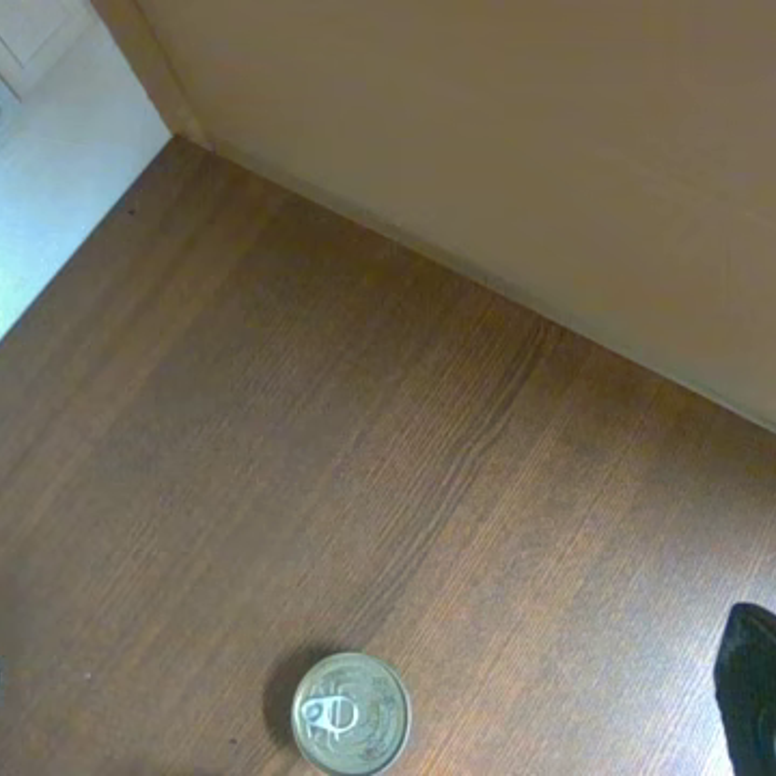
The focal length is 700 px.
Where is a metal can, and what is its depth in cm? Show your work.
Position in the image: (350, 714)
Edge pixels: (292, 714), (410, 714)
Span in the image = 410 - 292 = 118 px
Physical span ≈ 7.6 cm
Distance from the camera = focal length × physical span / span in the image = 700 × 7.6 / 118 = 45.1 cm
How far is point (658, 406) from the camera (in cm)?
51.7
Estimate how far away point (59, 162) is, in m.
0.585
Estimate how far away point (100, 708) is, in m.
0.498
